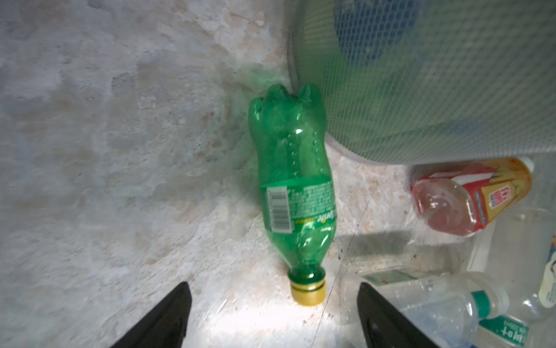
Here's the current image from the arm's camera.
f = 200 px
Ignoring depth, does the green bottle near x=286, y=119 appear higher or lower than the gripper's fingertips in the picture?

Higher.

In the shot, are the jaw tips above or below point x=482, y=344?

Above.

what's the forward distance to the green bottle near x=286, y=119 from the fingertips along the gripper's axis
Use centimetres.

Approximately 8.3 centimetres.

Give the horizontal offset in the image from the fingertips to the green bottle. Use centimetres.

1.1 centimetres to the right.

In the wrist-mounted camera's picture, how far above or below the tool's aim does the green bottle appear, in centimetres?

6.1 centimetres up.

